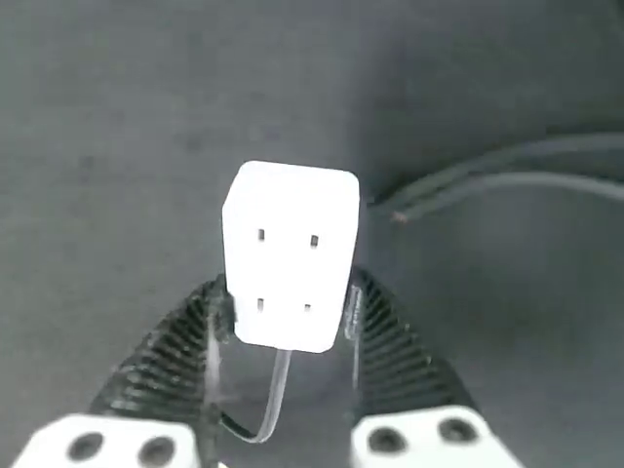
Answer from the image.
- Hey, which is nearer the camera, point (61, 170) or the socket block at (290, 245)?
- The socket block at (290, 245) is closer.
